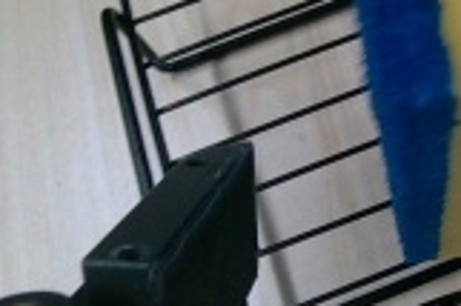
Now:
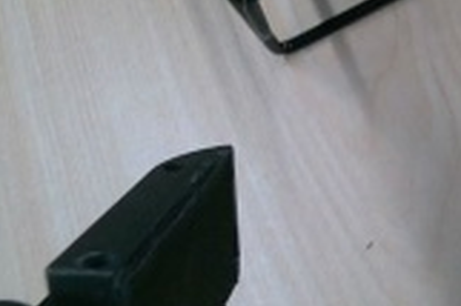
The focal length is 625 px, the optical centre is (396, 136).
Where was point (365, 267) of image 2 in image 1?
out of view
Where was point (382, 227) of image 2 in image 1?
out of view
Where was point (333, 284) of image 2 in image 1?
out of view
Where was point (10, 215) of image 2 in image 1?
out of view
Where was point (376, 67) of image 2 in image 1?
out of view
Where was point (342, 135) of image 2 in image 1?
out of view
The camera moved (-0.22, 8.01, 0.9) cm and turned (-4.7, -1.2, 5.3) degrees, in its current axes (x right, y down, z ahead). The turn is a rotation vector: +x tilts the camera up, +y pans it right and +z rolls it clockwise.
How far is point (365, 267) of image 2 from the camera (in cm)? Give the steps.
In image 1: out of view, so can't triangulate
Estimated depth ≈ 16.9 cm
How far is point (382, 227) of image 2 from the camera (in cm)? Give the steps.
In image 1: out of view, so can't triangulate
Estimated depth ≈ 17.2 cm
